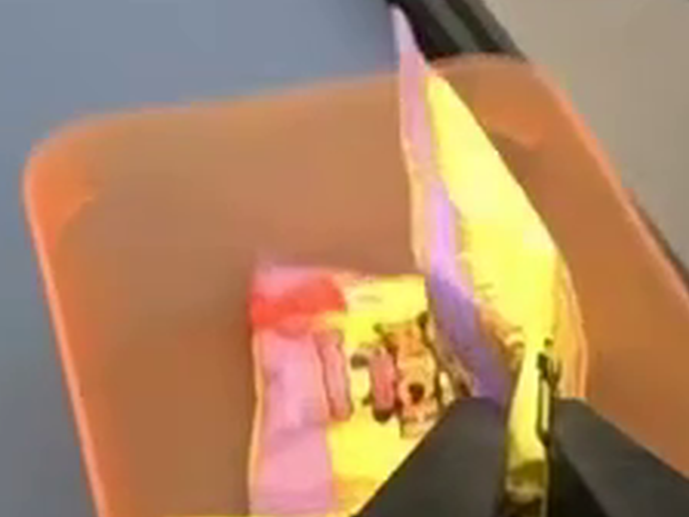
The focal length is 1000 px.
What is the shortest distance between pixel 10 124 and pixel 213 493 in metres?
0.136

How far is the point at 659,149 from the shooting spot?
1.528 metres

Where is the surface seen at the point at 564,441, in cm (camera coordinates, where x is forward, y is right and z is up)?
(9.2, 2.1, -1.7)

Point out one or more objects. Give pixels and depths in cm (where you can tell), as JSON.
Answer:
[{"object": "yellow packet", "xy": [487, 309]}, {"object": "orange bin", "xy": [103, 204], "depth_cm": 22.3}]

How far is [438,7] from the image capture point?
1.107 ft

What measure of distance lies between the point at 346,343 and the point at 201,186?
0.052 m

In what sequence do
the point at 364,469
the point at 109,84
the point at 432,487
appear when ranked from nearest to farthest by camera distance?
1. the point at 432,487
2. the point at 364,469
3. the point at 109,84

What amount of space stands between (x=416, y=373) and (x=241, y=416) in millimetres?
45

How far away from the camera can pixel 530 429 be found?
0.103 meters

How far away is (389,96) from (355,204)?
31mm

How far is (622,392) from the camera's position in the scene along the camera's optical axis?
0.230 meters

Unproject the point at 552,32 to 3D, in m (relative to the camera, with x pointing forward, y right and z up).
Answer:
(1.665, 0.354, 0.382)

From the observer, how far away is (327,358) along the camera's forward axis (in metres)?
0.246

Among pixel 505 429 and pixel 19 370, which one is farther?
pixel 19 370

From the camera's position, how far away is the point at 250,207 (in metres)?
0.243

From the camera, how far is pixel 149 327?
24.8 centimetres

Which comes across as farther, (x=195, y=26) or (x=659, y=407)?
(x=195, y=26)

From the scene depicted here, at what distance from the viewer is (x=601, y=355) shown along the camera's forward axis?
236mm
